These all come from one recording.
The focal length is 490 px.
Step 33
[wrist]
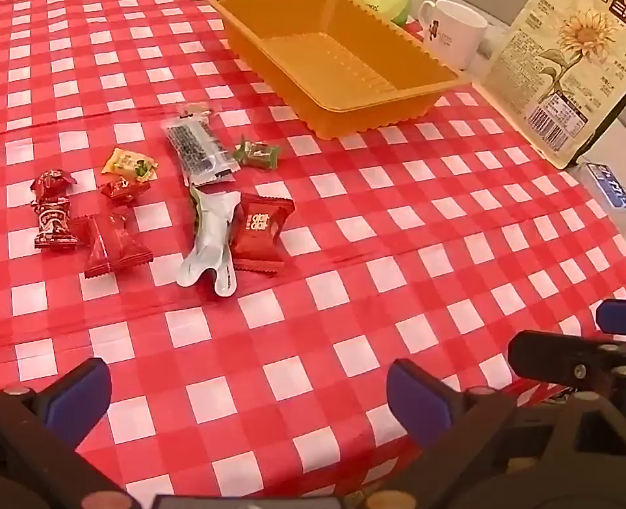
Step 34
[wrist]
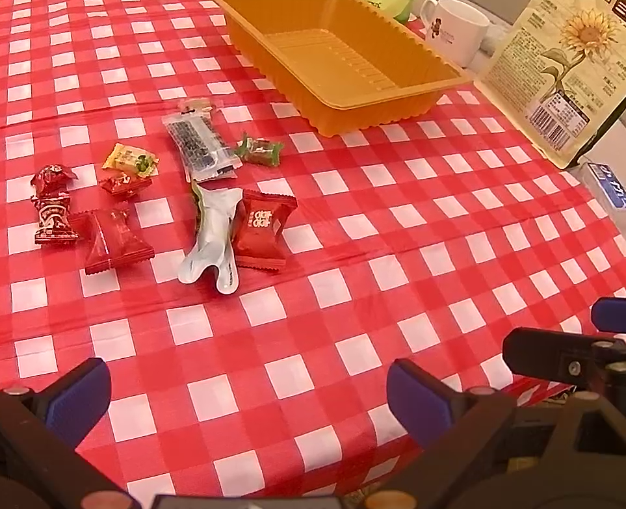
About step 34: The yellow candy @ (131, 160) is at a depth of 39.9 cm.
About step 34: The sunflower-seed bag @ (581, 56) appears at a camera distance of 52.6 cm.
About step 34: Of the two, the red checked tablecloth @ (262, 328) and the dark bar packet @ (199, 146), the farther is the dark bar packet.
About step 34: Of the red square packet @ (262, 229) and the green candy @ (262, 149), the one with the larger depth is the green candy.
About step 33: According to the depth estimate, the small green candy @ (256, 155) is 44.5 cm from the camera.
